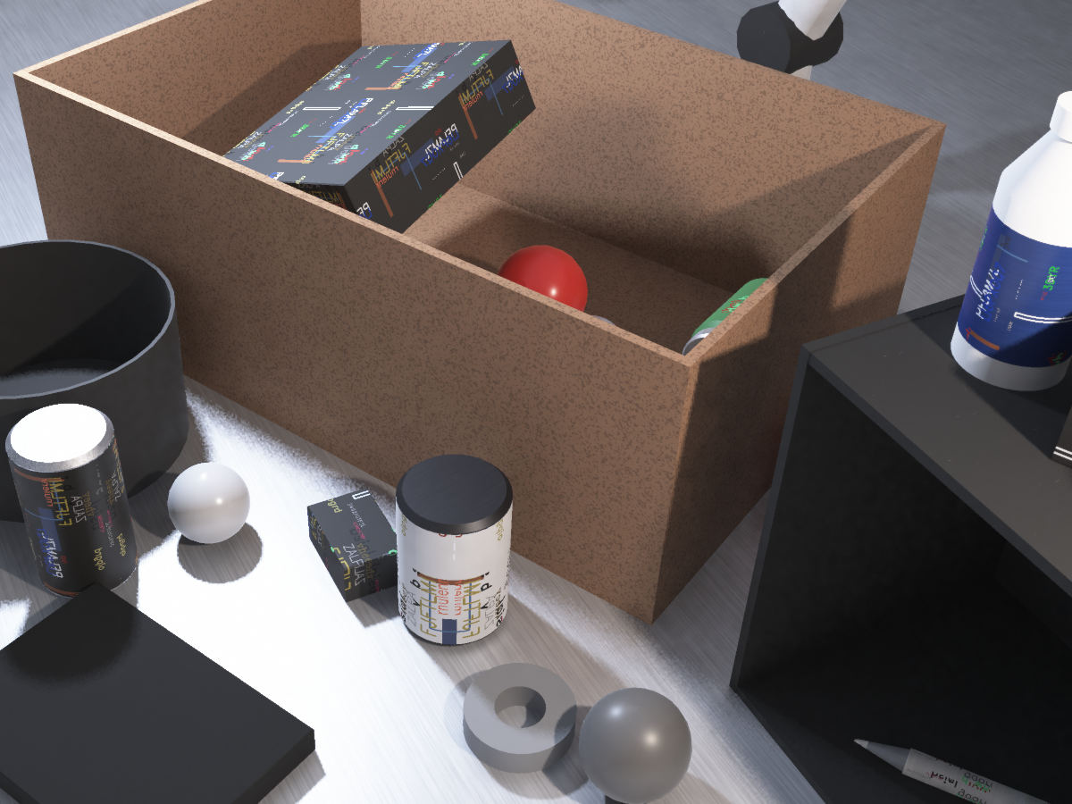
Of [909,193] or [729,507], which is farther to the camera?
[909,193]

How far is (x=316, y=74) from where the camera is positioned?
1.300m

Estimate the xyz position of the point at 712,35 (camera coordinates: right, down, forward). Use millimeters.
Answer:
(225, -467, 1691)

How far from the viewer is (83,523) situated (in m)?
0.853

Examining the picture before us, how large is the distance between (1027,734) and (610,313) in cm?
51.6

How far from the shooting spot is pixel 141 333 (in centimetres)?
106.6

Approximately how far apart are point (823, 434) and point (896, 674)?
0.220m

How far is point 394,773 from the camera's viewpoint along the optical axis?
80.0 cm

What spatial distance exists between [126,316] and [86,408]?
0.708 ft

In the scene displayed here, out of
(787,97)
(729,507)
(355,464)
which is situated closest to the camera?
(729,507)

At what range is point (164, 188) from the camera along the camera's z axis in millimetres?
979

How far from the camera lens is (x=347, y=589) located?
89.7 centimetres

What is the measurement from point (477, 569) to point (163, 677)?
20.5 cm

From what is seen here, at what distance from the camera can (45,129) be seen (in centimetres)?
103.3

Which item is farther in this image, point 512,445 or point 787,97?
point 787,97

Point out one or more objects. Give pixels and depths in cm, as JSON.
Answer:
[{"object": "ball", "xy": [635, 745], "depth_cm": 75.1}]

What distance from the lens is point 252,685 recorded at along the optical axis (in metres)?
0.846

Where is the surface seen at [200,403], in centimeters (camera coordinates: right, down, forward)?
(-26.9, 0.1, 106.5)
